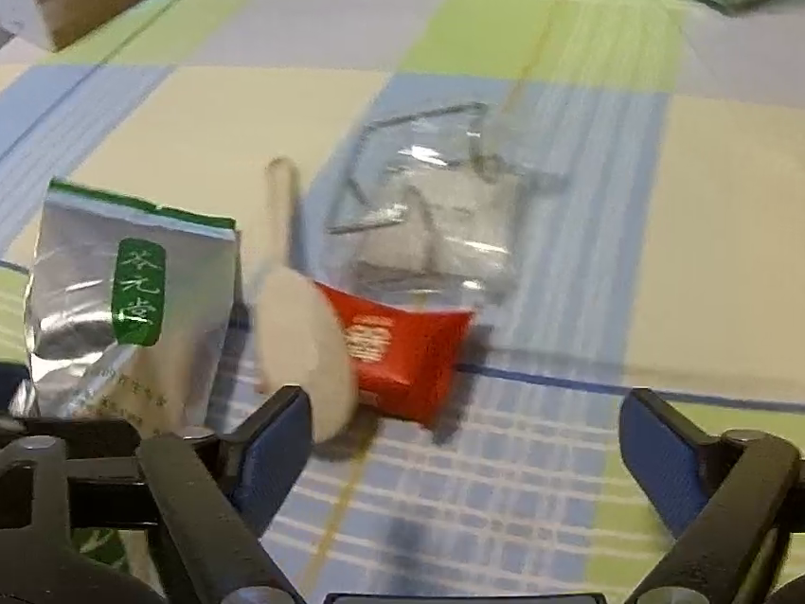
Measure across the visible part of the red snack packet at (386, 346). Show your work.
Actual size ≈ 3.4 cm
Edges: (376, 407), (394, 307)
Size in the image = sqrt((394 - 376)^2 + (407 - 307)^2) = 102 px
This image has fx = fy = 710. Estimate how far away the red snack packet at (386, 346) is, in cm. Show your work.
Depth = focal length * actual size / size in the image = 710 * 3.4 / 102 = 23.7 cm
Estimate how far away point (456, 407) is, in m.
0.225
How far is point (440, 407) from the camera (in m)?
0.225
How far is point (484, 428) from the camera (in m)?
0.218
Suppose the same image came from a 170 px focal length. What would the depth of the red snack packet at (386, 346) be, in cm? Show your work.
Depth = focal length * actual size / size in the image = 170 * 3.4 / 102 = 5.7 cm
